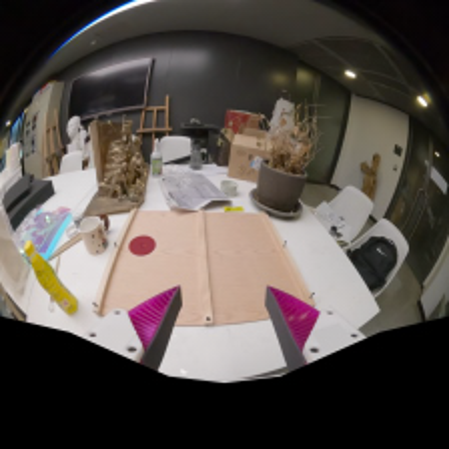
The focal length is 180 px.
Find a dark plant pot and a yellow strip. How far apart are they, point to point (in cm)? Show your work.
Dark plant pot: pixel (281, 189), depth ≈ 70.2 cm
Yellow strip: pixel (233, 209), depth ≈ 76.1 cm
Gap across the image ≈ 21.7 cm
Depth gap = 76.1 - 70.2 = 5.9 cm
Distance = √(gap across the image² + depth gap²) = √(21.7² + 5.9²) = 22.5 cm
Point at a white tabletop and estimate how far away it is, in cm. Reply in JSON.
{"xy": [351, 301], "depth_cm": 41.5}
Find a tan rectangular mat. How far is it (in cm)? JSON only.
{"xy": [211, 261], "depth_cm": 50.9}
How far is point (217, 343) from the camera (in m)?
0.31
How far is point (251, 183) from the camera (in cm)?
105.2
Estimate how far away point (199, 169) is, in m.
1.12
